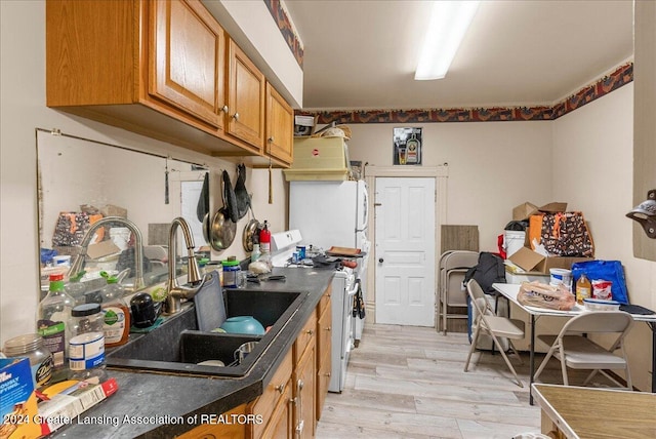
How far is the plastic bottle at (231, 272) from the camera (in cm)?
180.9
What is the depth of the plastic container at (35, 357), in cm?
77.0
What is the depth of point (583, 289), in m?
2.617
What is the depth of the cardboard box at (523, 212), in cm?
357.6
